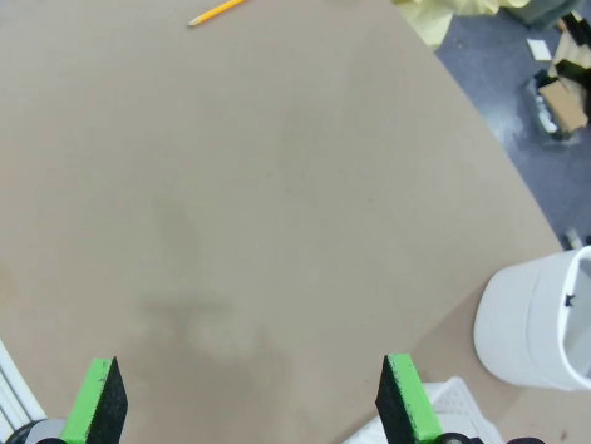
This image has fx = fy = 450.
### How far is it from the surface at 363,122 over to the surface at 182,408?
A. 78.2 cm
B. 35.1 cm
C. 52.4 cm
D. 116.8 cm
B. 35.1 cm

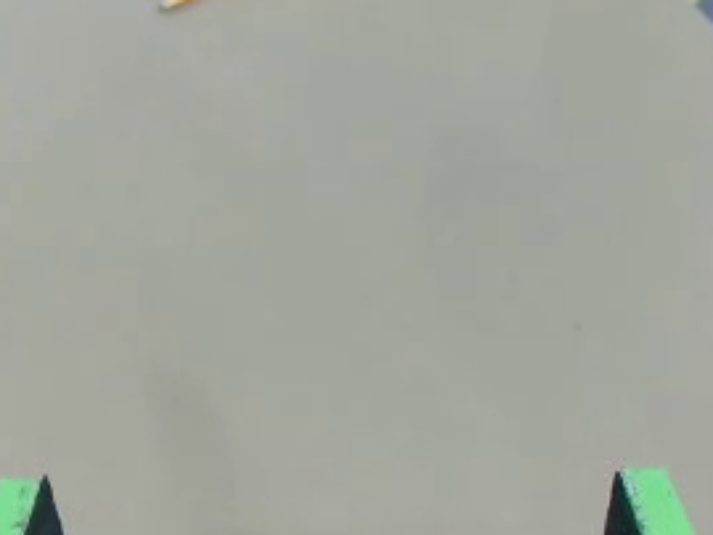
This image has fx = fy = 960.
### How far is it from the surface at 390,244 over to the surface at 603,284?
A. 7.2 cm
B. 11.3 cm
B. 11.3 cm

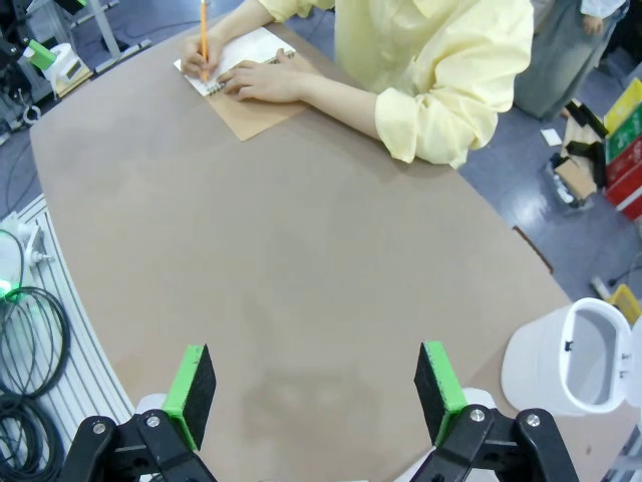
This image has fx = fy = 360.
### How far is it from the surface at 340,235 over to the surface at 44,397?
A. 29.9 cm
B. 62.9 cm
B. 62.9 cm

